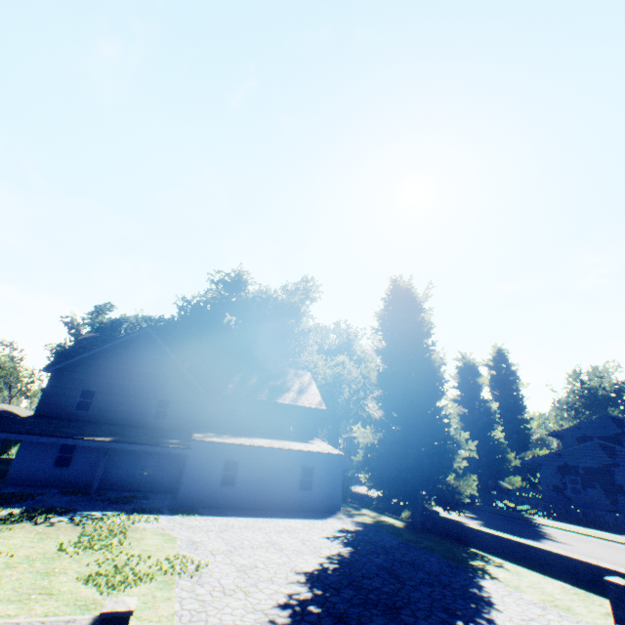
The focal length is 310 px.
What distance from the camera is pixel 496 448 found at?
31.7 meters

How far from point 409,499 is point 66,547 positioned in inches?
584

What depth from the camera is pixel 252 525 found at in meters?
14.5

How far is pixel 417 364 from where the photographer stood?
19.0m

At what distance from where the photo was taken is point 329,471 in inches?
837

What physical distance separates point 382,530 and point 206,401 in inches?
600

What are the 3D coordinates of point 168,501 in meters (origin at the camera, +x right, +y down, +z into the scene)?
(-8.42, 11.04, 18.27)

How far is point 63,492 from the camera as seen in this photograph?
17609mm

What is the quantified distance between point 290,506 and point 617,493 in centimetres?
2769

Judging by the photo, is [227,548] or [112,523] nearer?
[227,548]

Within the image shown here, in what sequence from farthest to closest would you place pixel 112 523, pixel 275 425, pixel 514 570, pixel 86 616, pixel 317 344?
pixel 317 344
pixel 275 425
pixel 112 523
pixel 514 570
pixel 86 616

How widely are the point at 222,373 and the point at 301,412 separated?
786 centimetres

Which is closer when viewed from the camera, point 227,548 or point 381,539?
point 227,548

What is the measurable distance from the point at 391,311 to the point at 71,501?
69.9 feet

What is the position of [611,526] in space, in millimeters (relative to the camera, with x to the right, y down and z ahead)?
(21207, 15187, 22141)

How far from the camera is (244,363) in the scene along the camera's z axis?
31125mm

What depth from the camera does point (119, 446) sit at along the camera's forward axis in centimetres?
1752

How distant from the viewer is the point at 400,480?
1712cm

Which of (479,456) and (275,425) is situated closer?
(275,425)

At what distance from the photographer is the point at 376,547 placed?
42.7 feet

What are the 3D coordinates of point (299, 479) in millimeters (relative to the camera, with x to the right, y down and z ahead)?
(-859, 10911, 20359)

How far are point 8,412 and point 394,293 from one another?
2871 inches

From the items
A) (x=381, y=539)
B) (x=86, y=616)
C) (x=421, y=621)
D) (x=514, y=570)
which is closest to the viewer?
(x=86, y=616)
